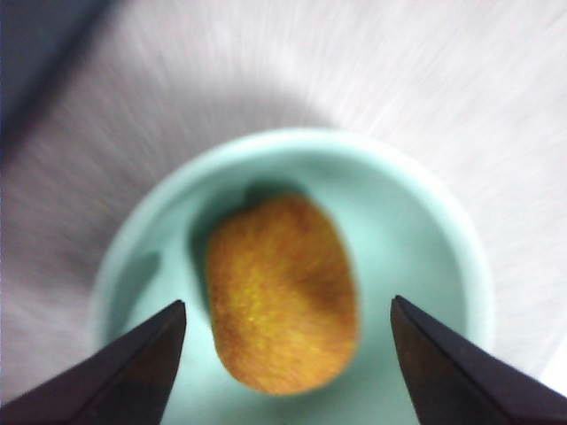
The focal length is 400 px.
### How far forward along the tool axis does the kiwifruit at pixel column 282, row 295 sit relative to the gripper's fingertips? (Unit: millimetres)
Still 6 mm.

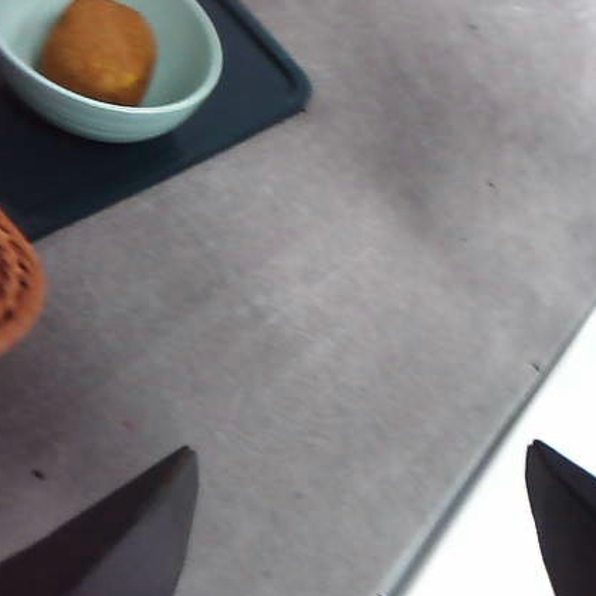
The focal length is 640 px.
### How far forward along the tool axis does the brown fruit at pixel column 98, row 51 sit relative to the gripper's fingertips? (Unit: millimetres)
Still 268 mm.

